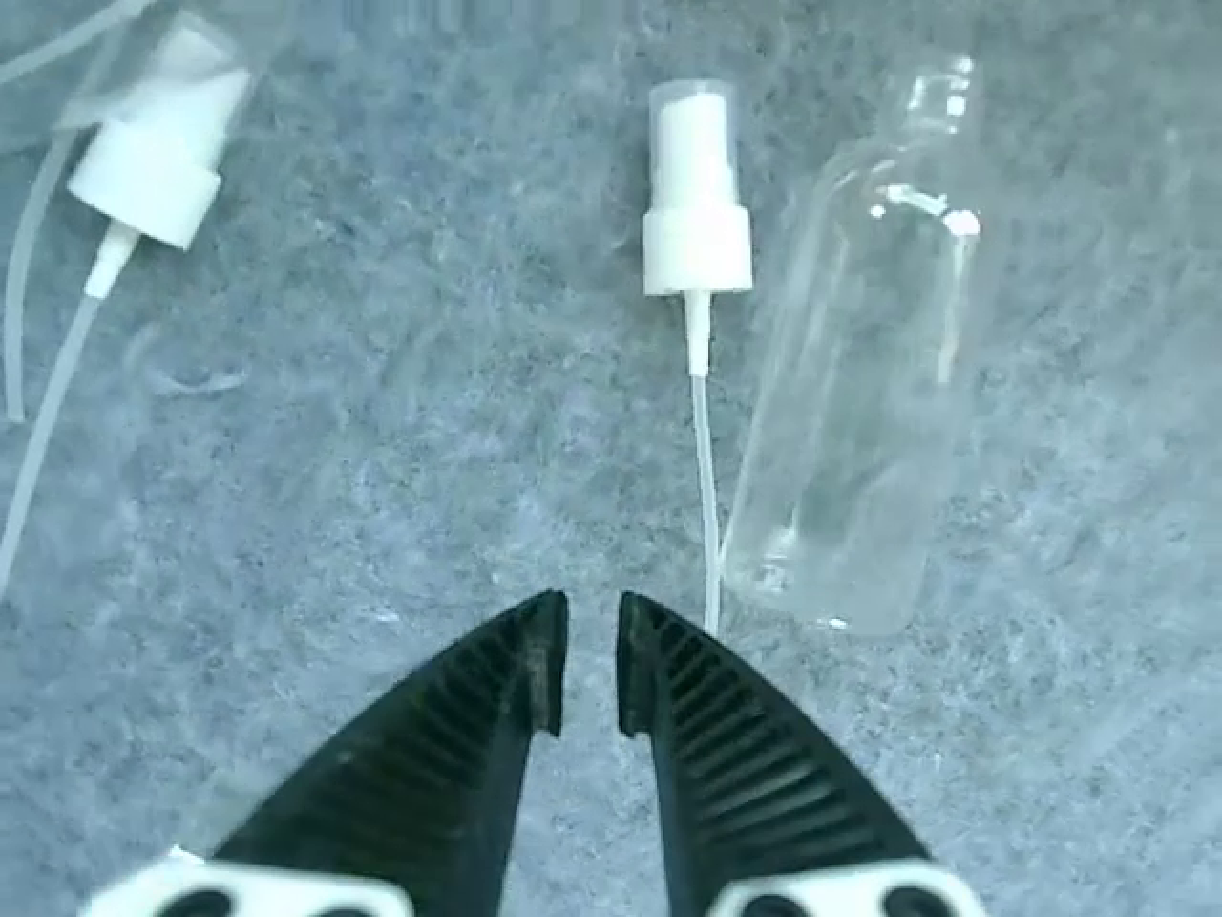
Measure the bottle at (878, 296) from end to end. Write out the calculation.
True size ≈ 13.1 cm
Edges: (819, 622), (922, 62)
Size in pixels = sqrt((922 - 819)^2 + (622 - 62)^2) = 569 px
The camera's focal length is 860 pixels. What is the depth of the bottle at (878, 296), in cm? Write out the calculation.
Distance = focal length * true size / size in pixels = 860 * 13.1 / 569 = 19.8 cm
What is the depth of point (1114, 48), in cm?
19.6
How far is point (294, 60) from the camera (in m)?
0.182
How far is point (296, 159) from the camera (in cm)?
18.5
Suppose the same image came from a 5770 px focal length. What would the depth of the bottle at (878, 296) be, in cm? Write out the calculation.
Distance = focal length * true size / size in pixels = 5770 * 13.1 / 569 = 132.8 cm
